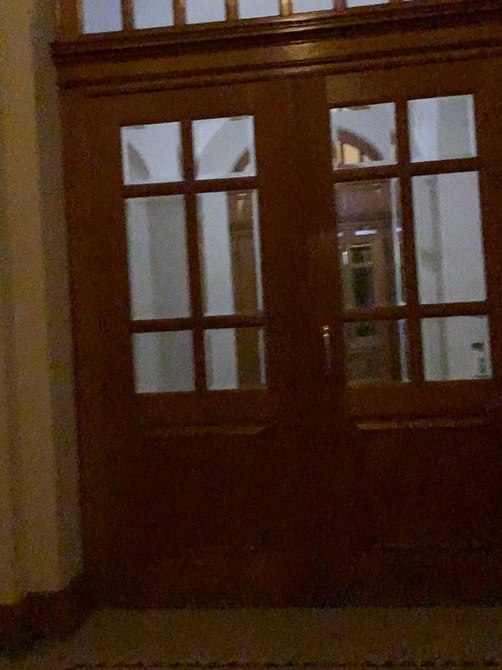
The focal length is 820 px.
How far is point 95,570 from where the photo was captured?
4.15 meters

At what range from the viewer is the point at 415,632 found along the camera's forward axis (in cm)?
372

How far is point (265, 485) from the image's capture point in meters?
4.10

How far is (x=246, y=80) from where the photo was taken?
4.03 meters

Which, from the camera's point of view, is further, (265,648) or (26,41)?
(26,41)

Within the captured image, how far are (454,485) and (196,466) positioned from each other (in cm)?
126

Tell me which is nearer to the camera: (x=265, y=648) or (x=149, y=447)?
(x=265, y=648)

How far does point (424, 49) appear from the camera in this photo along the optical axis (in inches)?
156

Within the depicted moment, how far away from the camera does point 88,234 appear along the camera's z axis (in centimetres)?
412

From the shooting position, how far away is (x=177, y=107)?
13.4ft

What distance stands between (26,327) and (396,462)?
1893mm

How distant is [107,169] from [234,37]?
914mm

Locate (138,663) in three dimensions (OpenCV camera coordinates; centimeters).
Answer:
(-47, 137, 349)

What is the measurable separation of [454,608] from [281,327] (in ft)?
5.08

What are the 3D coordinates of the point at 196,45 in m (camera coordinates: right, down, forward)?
(-0.27, -1.45, 4.03)

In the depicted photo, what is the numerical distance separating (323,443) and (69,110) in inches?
82.6

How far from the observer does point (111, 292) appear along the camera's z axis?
4.13 meters

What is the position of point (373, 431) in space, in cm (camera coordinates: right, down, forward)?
(60, 47, 407)

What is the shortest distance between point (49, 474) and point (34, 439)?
7.1 inches

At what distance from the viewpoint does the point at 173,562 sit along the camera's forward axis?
4145 millimetres
